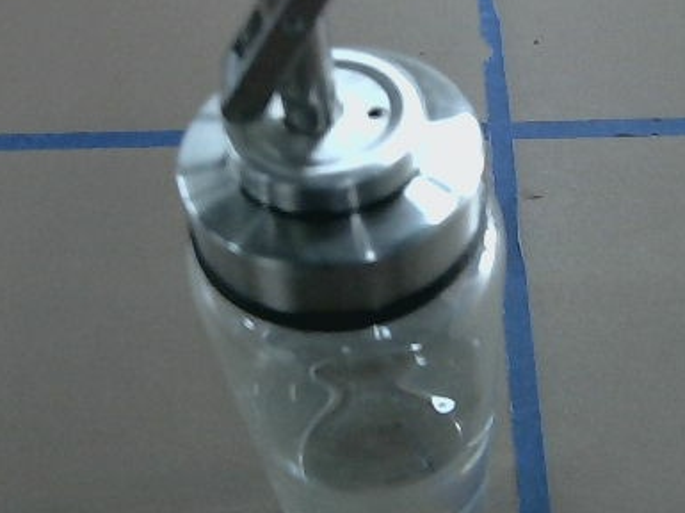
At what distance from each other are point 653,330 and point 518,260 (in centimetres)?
5.5

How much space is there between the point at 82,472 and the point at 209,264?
0.172m

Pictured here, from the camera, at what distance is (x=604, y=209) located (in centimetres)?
32.8

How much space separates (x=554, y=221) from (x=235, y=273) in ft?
0.709

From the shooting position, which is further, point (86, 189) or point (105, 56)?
point (105, 56)

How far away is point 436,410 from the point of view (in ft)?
0.570

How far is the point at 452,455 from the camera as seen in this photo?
0.190 metres

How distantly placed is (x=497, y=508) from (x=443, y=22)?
23.9cm

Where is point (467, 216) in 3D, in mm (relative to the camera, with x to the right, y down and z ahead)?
(21, -7, 136)

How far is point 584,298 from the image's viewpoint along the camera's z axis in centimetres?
30.6

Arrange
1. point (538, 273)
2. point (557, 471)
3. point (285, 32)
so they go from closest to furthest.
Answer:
point (285, 32) < point (557, 471) < point (538, 273)

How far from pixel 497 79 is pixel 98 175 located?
18.5 cm

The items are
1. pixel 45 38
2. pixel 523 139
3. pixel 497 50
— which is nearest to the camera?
pixel 523 139

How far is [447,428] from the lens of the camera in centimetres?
18.1

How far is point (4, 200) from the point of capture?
1.172 ft

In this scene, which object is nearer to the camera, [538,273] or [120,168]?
[538,273]

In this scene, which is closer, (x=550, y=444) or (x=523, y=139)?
(x=550, y=444)

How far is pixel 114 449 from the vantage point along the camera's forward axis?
0.944 ft

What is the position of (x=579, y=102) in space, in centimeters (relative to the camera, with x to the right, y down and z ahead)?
(10.6, -6.9, 36.3)

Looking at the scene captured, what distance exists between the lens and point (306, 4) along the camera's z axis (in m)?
0.111

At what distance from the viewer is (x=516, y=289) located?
1.019 feet

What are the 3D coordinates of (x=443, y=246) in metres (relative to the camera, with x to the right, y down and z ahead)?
(0.017, -0.002, 0.136)

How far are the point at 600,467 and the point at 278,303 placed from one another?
172 mm
